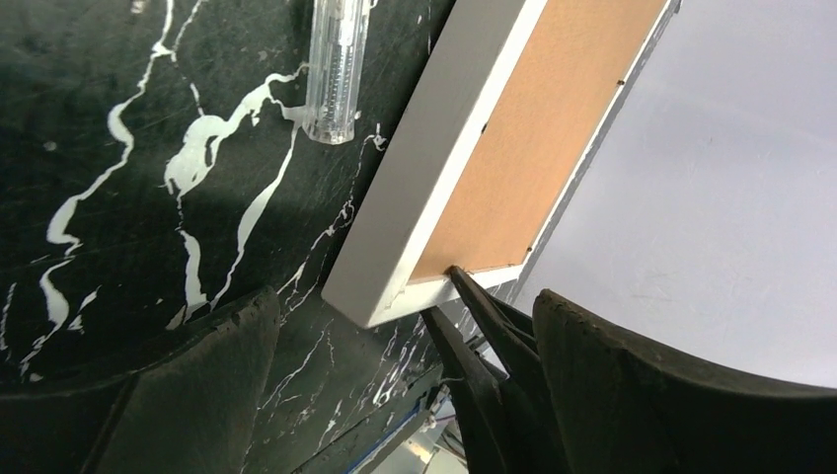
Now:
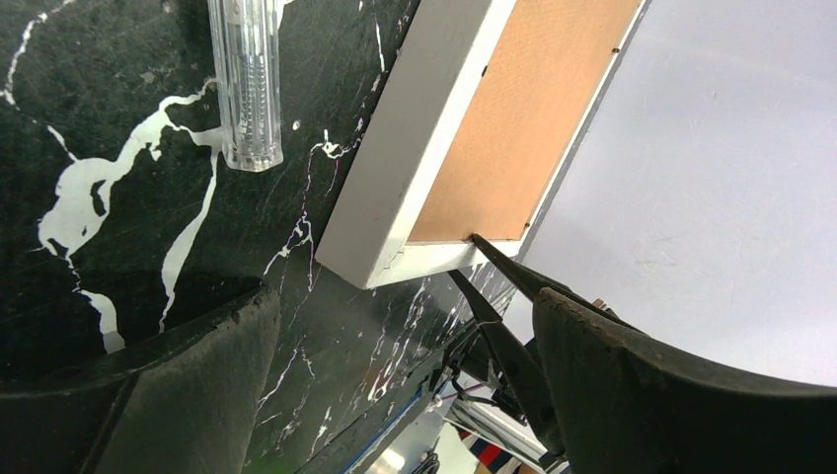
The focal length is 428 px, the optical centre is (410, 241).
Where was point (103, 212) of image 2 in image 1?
[210, 164]
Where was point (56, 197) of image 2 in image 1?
[183, 144]
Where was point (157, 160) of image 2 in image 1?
[255, 126]
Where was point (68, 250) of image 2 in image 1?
[180, 191]
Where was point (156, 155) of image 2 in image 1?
[255, 121]
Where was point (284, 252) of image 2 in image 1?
[330, 231]
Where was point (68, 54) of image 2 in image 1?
[216, 28]
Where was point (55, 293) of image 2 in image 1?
[163, 229]
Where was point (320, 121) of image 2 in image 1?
[375, 115]
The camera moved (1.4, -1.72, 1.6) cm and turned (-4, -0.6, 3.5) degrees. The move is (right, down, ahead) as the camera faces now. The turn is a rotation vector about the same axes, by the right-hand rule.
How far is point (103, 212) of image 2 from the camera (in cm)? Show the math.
In image 1: (210, 164)
Lens distortion: small
With the camera's turn undone = (210, 164) rotated by (4, 0.6, -3.5) degrees = (207, 146)
Shift in x = 207 − 103 = 104 px
Pixels from centre = 207 − 410 = -203 px
Depth = (focal length × move right − pixels from centre × move ahead) / shift = (428 × 1.4 − (-203) × 1.6) / 104 = (599.2 − (-324.8)) / 104 = 924 / 104 = 8.9 cm
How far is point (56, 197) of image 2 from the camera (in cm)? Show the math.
In image 1: (183, 144)
Lens distortion: small
With the camera's turn undone = (183, 144) rotated by (4, 0.6, -3.5) degrees = (178, 127)
Shift in x = 178 − 56 = 122 px
Pixels from centre = 178 − 410 = -232 px
Depth = (focal length × move right − pixels from centre × move ahead) / shift = (428 × 1.4 − (-232) × 1.6) / 122 = (599.2 − (-371.2)) / 122 = 970.4 / 122 = 8.0 cm
